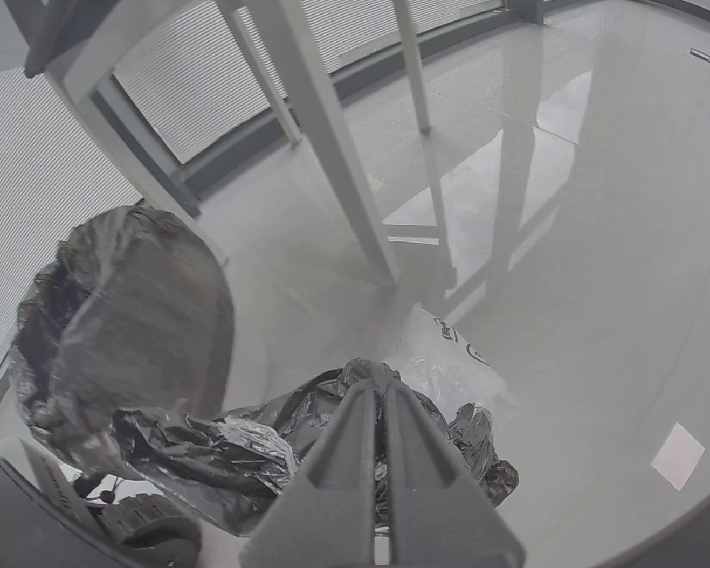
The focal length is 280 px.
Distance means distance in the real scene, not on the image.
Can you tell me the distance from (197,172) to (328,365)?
0.58 metres

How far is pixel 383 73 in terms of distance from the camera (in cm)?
64.2

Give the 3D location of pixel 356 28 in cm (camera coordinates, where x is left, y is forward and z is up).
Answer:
(0.8, 57.5, 70.6)

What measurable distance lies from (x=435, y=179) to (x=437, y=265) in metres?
0.17

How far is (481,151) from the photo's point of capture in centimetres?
43.5

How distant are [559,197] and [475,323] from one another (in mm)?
242

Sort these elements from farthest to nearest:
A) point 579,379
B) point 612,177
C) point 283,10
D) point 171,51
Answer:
point 171,51
point 612,177
point 579,379
point 283,10

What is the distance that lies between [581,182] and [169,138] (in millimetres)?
911

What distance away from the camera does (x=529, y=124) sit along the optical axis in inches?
16.77

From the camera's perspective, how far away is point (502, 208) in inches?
14.57

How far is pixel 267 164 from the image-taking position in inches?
24.56

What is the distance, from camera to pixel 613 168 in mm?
323

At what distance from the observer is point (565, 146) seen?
37.6cm

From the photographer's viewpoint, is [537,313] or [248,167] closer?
[537,313]

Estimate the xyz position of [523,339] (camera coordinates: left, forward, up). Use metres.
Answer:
(-0.191, 0.287, -0.070)

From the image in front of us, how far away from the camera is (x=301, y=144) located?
2.039 feet

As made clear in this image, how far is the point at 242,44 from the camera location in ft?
1.40

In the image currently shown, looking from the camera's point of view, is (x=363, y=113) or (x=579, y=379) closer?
(x=579, y=379)

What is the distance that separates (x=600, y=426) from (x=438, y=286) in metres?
0.25

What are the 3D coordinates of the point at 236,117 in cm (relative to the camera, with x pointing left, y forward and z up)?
(32.9, 63.1, 43.2)

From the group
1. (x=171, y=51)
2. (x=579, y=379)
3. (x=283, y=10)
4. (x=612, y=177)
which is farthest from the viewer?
(x=171, y=51)

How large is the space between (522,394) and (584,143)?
45.5cm

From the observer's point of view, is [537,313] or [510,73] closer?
[537,313]
